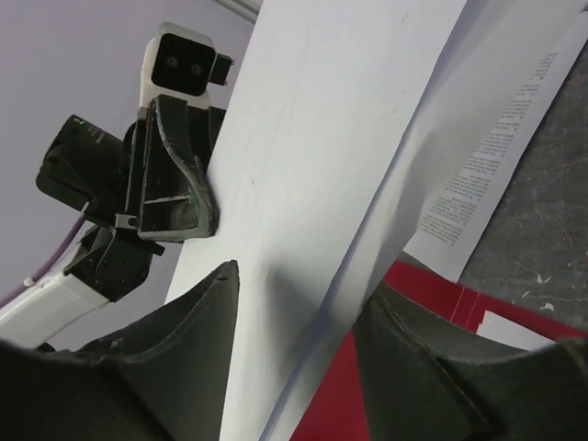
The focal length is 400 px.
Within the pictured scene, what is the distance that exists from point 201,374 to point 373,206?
0.07 metres

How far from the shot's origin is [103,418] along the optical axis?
2.08 inches

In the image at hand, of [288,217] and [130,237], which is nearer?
[288,217]

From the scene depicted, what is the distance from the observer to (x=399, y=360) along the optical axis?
0.248 feet

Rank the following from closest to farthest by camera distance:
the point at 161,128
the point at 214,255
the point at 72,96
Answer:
the point at 214,255
the point at 161,128
the point at 72,96

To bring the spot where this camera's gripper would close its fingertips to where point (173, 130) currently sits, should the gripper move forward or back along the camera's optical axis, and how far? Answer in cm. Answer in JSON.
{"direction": "forward", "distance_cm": 11.3}

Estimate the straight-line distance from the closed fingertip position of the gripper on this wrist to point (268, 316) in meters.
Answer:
0.02

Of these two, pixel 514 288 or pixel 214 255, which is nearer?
pixel 214 255

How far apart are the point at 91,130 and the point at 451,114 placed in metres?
0.31

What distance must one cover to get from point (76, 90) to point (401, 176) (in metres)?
0.80

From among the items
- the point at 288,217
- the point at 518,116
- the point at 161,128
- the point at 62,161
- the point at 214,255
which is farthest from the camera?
the point at 518,116

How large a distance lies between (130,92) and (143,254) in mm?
532

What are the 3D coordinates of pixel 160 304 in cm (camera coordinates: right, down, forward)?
(-29.2, 18.4, 86.6)

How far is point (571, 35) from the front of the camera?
38.9 cm

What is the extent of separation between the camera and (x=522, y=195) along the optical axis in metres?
0.38

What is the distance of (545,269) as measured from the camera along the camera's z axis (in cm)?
33.4

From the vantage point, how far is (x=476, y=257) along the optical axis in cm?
40.2

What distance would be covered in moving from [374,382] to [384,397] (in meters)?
0.01

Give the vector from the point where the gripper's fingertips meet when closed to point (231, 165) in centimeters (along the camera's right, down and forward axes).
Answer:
(-3.3, -4.7, 6.6)

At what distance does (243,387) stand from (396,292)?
0.307 feet

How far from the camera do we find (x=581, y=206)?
32.6cm

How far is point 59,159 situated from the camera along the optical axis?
0.32 meters

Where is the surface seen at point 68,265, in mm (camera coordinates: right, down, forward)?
(-212, 43, 371)

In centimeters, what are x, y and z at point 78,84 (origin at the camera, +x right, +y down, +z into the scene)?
(-40.3, -25.5, 74.0)

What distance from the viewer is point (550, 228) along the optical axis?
342mm

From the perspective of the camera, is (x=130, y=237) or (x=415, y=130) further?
(x=130, y=237)

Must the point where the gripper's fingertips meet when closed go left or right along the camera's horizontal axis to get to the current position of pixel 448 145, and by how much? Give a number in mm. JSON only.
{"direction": "right", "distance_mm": 43}
